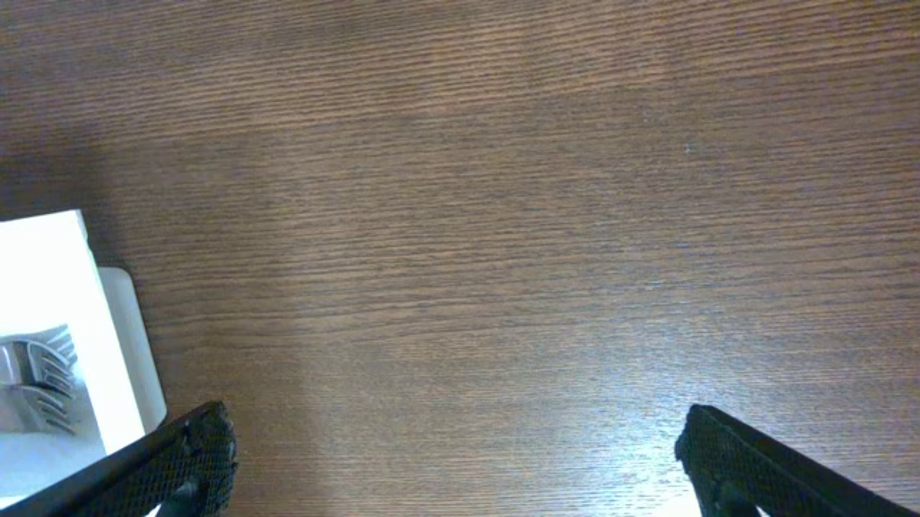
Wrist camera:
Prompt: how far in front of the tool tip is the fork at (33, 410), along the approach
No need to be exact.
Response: 11 centimeters ahead.

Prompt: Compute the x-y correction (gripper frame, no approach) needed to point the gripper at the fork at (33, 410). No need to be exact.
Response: You'd move 21 centimeters left and 10 centimeters down.

